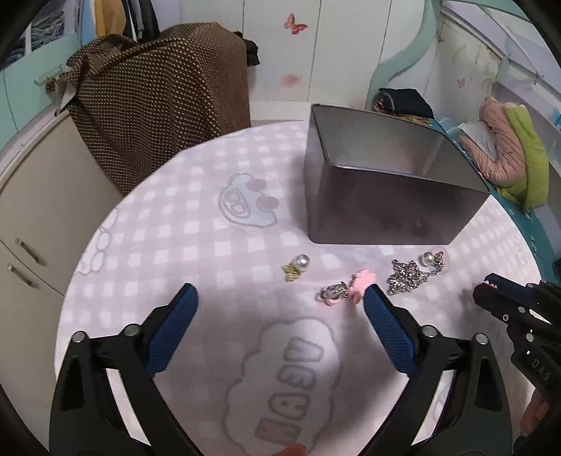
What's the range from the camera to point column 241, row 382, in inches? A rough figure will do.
4 inches.
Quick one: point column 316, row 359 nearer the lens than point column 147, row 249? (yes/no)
Yes.
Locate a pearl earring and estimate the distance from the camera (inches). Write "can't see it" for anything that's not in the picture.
column 432, row 258, 5 inches
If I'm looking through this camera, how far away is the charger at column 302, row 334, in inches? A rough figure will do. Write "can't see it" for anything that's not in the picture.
can't see it
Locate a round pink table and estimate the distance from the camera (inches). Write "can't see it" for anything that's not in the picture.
can't see it
